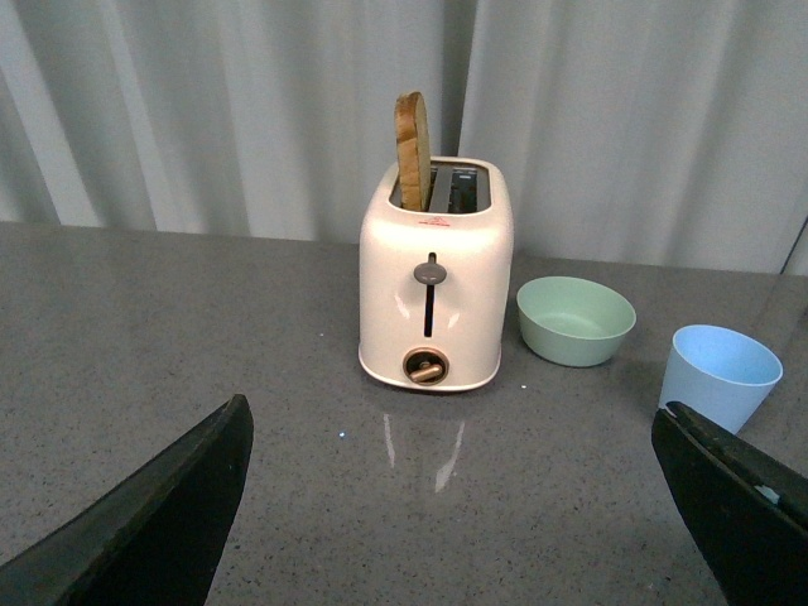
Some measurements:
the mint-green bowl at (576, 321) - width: 113 mm
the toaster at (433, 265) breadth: 119 mm
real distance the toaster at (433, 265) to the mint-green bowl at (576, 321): 271 mm
